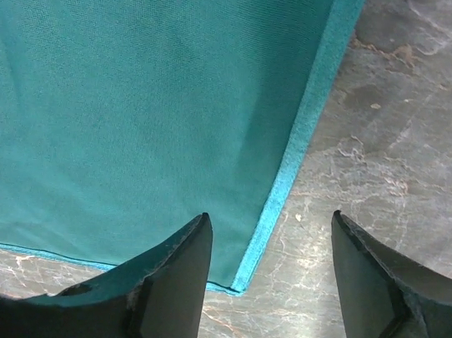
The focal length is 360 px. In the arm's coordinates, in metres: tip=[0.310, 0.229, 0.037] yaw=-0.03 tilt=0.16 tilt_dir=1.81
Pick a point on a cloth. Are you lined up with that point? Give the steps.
Cloth: at (125, 94)
Where the gripper would land: (274, 181)
Offset right in the picture ≈ -0.060 m
Offset up in the picture ≈ 0.042 m
Picture right, in the arm's axes = (cos(yaw), sin(yaw)) = (cos(-0.03), sin(-0.03)) = (1.000, -0.030)
Picture up, in the arm's axes = (-sin(yaw), cos(yaw)) = (0.030, 1.000)
Move = offset right × picture right + offset up × picture up = -0.060 × (1.000, -0.030) + 0.042 × (0.030, 1.000) = (-0.059, 0.044) m
Goal = tip + move = (0.310, 0.229) + (-0.059, 0.044) = (0.251, 0.273) m
Length of the move = √((-0.059)² + 0.044²) = 0.074 m
Lined up (within 0.02 m)? 0.074 ≥ 0.02, so no
